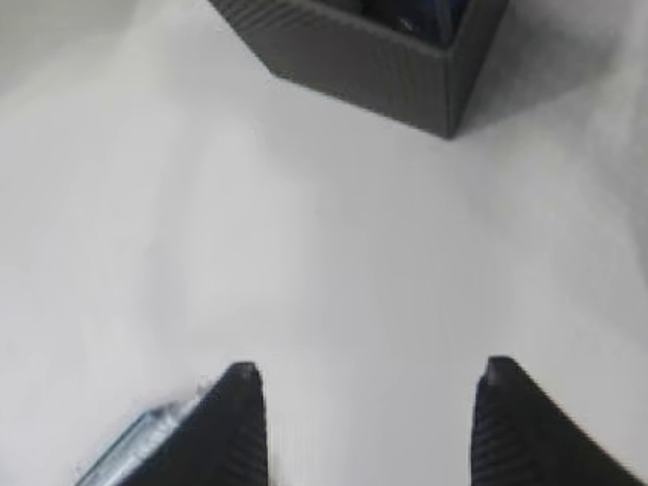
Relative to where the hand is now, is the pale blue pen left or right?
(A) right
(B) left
B

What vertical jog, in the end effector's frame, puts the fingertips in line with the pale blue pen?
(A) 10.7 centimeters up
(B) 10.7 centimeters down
B

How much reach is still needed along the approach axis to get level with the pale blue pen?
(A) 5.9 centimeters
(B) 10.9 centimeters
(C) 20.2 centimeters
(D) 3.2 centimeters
B

